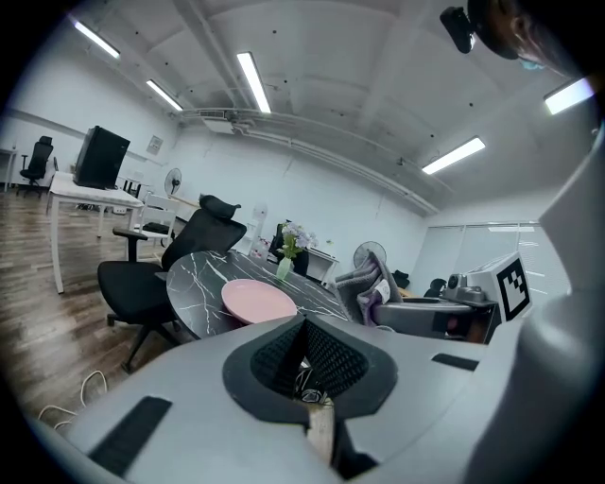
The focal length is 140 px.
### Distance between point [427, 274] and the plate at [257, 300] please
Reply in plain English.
Close to 3.39 m.

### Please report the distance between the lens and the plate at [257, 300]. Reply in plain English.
I'd say 0.48 m.

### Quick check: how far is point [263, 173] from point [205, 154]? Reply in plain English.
Approximately 2.05 m.

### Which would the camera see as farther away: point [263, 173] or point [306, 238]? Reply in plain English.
Looks like point [263, 173].

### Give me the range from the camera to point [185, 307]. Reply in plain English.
About 0.28 m from the camera.

